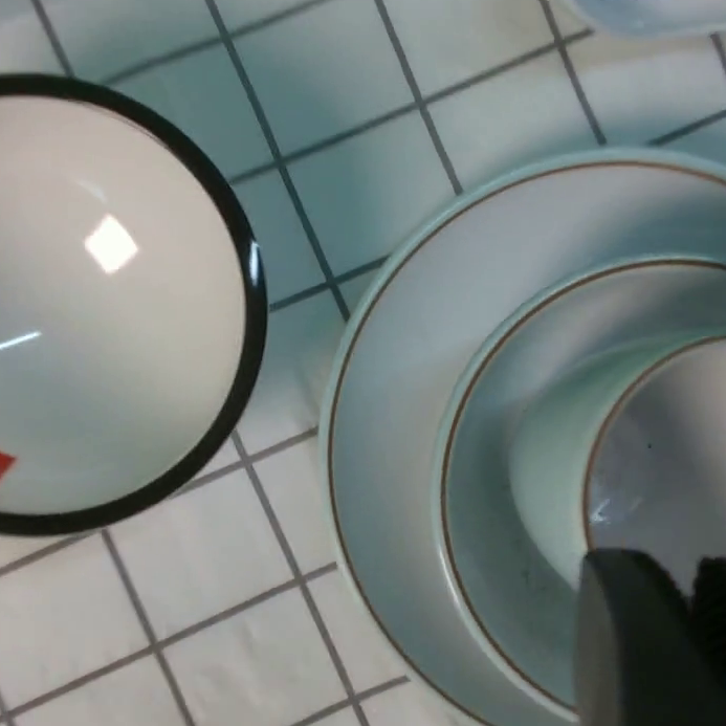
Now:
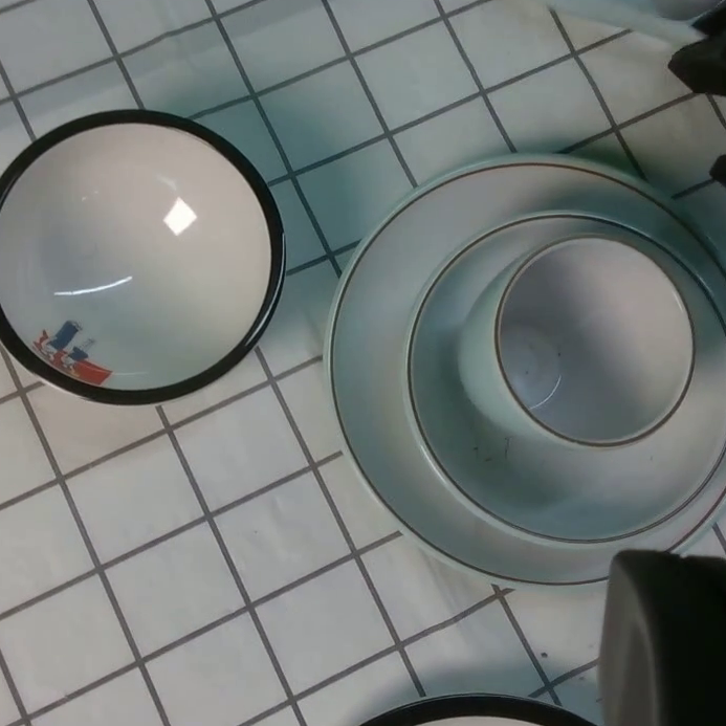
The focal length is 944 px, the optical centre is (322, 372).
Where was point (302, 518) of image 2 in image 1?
[283, 650]
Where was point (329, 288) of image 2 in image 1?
[330, 337]
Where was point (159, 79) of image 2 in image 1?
[85, 5]
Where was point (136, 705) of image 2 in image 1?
out of view
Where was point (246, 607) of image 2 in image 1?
out of view
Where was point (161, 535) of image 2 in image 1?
[90, 672]
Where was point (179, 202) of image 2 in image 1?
[109, 221]
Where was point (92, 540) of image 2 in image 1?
out of view
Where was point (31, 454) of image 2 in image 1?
out of view
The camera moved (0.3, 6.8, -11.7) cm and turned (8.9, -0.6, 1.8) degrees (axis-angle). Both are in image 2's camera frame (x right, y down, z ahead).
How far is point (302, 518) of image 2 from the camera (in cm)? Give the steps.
Same point in image 1: (283, 650)
Lens distortion: small
Without the rotation = (283, 650) rotated by (-8.9, 0.6, -1.8) degrees = (303, 819)
Disparity in y = 819 - 518 = 301 px
Pixels from centre = 819 - 372 = 447 px
Depth = (focal length · move down - pixels from centre · move ahead) / disparity = (944 · 6.8 - 447 · (-11.7)) / 301 = (6419.2 - (-5229.9)) / 301 = 11649.1 / 301 = 38.7 cm
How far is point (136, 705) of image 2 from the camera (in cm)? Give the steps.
Same point in image 1: out of view, so can't triangulate
Depth ≈ 37.0 cm
